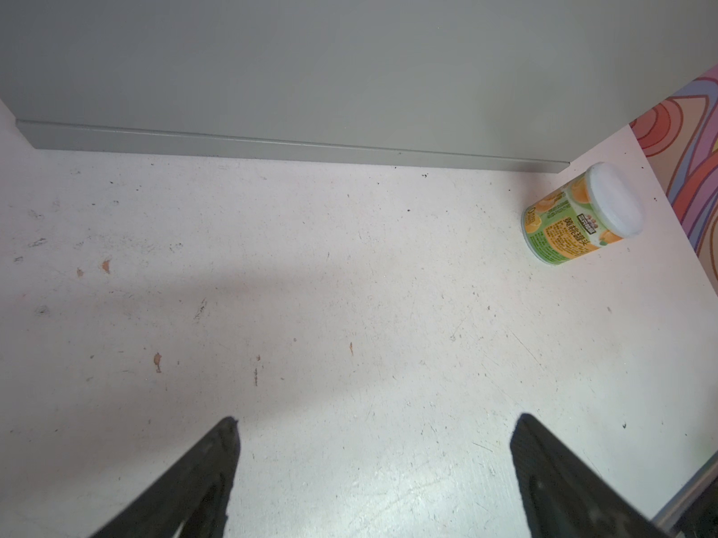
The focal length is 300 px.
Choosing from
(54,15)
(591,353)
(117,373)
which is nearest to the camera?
(54,15)

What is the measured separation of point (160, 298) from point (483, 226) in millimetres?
296

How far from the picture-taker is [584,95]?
0.265 m

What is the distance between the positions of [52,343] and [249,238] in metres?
0.118

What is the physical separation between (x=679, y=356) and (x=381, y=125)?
48.9 centimetres

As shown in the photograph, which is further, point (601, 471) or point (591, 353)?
point (591, 353)

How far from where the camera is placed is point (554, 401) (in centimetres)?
28.6

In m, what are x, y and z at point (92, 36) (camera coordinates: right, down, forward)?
(-0.126, -0.103, 0.148)

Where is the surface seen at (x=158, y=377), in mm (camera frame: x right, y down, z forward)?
(-118, 60, 185)

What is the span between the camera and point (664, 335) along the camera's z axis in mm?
388

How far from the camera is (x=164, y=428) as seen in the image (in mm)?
179

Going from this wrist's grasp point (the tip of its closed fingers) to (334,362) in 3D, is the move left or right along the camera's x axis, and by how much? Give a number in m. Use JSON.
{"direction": "left", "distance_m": 0.021}

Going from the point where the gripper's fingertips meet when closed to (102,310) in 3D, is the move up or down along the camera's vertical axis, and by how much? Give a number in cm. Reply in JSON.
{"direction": "up", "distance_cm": 2.7}

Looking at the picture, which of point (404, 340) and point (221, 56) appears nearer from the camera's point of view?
point (221, 56)

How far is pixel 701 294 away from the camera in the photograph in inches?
18.14

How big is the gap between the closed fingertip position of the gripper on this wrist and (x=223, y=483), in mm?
43

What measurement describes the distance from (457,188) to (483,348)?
0.159 meters

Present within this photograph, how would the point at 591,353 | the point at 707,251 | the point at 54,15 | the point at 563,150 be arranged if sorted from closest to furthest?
1. the point at 54,15
2. the point at 591,353
3. the point at 563,150
4. the point at 707,251

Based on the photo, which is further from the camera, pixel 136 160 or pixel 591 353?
pixel 591 353

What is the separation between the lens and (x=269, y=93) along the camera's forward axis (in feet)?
0.647

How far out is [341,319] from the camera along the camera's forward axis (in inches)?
9.26

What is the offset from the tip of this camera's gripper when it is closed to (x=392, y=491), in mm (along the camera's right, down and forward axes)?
(20, 95, 116)

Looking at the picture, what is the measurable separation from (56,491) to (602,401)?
43.6cm

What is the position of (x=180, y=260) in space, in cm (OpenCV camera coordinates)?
(-11.9, -0.6, 20.8)

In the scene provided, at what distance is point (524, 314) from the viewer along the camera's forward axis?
306 mm

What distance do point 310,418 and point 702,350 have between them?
570mm

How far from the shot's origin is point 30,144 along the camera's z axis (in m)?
0.197
